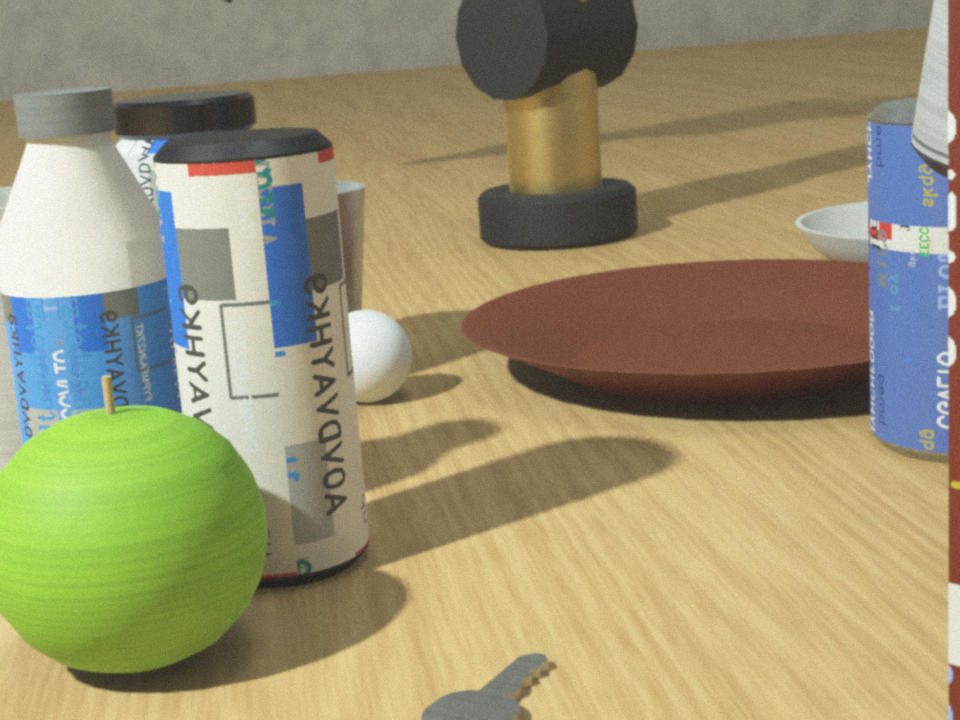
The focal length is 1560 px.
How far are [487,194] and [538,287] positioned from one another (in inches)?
11.41

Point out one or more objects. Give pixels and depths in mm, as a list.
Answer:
- can (269,331): 450 mm
- ball (378,355): 659 mm

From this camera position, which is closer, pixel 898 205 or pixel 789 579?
pixel 789 579

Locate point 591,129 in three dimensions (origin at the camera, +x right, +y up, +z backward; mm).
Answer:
(74, 154, -1041)

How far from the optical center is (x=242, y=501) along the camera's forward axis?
408mm

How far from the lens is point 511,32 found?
100.7cm

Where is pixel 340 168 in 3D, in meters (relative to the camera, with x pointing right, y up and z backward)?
(-0.144, 0.198, -1.612)

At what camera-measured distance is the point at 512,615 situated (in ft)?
1.440

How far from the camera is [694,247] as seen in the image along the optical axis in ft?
3.288

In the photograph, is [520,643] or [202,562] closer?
[202,562]

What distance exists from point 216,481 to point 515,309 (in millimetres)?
363

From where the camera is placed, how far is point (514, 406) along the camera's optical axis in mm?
656

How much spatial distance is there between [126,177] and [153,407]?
3.93 inches

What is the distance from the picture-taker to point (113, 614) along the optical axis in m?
0.388

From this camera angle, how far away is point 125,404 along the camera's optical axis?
0.489 metres

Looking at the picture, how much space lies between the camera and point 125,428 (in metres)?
0.403

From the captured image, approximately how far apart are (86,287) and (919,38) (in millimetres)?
3088

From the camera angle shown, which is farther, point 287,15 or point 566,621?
point 287,15
